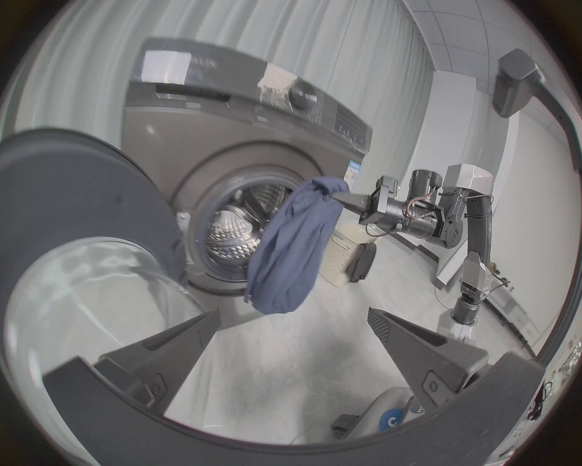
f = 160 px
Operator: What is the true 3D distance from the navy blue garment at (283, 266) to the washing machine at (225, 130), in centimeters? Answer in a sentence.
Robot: Measured in 3D, the distance from the navy blue garment at (283, 266) to the washing machine at (225, 130) is 25.9 centimeters.
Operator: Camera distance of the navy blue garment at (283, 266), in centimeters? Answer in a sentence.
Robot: From where the picture was taken, the navy blue garment at (283, 266) is about 28.3 centimeters away.
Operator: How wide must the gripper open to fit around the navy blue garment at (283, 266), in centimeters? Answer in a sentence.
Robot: A gripper closing on the navy blue garment at (283, 266) needs an opening of about 12.0 centimeters.
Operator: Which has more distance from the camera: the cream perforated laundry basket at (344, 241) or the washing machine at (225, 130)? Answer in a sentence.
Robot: Of the washing machine at (225, 130) and the cream perforated laundry basket at (344, 241), the more distant from the viewpoint is the cream perforated laundry basket.
